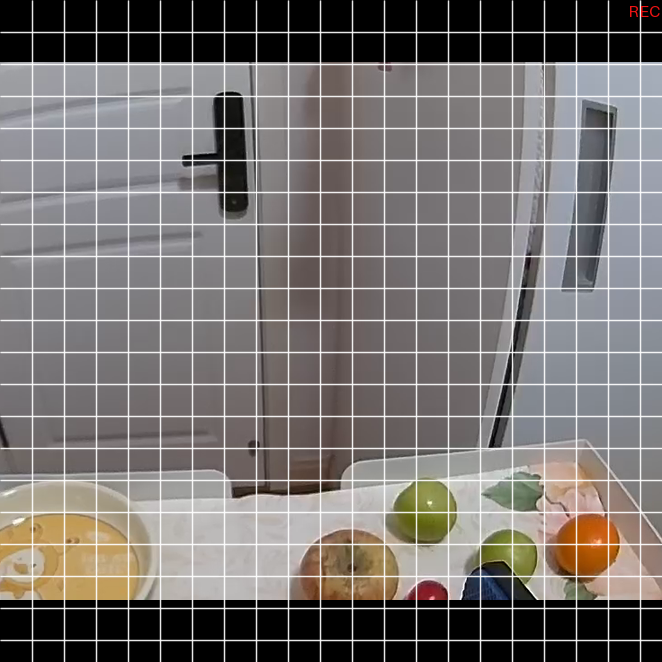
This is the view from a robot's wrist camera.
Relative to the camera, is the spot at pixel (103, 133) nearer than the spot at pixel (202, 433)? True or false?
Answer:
true
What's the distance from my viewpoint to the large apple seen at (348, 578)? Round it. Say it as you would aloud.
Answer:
thirty-five centimetres
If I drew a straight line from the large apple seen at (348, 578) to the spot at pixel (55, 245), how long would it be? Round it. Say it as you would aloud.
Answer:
one hundred eleven centimetres
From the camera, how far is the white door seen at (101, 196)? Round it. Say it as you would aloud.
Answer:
one hundred fifteen centimetres
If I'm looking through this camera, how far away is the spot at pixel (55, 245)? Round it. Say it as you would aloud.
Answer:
one hundred seventeen centimetres
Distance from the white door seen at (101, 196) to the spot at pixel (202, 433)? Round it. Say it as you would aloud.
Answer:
sixty-nine centimetres
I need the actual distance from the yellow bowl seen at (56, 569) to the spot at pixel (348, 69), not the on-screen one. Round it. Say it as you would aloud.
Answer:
one hundred three centimetres
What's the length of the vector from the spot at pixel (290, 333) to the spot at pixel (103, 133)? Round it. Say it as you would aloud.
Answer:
sixty-six centimetres
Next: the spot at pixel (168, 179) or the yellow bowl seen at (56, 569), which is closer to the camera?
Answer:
the yellow bowl seen at (56, 569)
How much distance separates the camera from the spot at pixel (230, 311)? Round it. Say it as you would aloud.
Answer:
one hundred thirty-three centimetres
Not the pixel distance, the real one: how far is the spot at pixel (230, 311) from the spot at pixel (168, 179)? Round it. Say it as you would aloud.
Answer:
thirty-five centimetres
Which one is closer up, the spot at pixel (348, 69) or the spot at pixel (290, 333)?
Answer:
the spot at pixel (348, 69)
